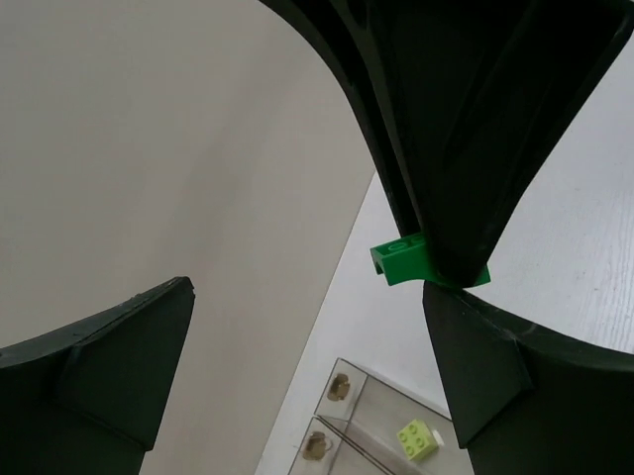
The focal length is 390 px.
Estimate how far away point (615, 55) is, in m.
0.094
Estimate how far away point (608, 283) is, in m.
0.382
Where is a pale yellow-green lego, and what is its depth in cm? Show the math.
Position in the image: (417, 439)
Edge pixels: (403, 447), (431, 432)
Apparent size = √((431 - 403)² + (447 - 432)²) = 32 px
Physical size ≈ 3.6 cm
Depth = focal length × physical size / apparent size = 390 × 3.6 / 32 = 43.9 cm
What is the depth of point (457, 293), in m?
0.121
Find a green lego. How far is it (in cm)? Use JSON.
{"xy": [401, 259], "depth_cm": 11.8}
